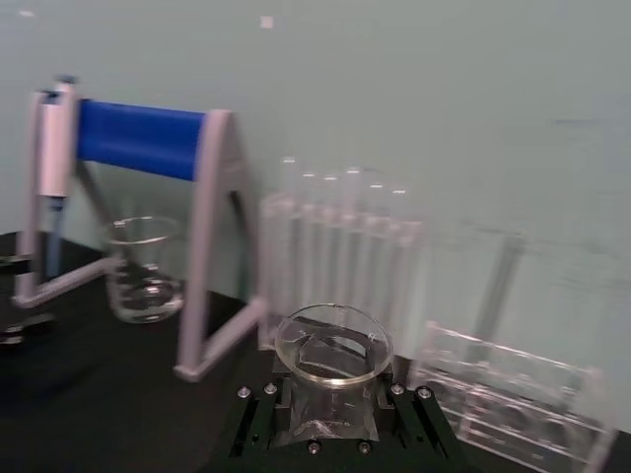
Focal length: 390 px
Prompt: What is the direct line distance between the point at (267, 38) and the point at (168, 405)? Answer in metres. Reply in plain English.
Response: It's about 0.388 m.

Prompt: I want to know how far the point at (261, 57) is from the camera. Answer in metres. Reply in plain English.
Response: Depth: 0.420 m.

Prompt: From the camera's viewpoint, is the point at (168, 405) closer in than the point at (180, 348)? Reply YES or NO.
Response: YES

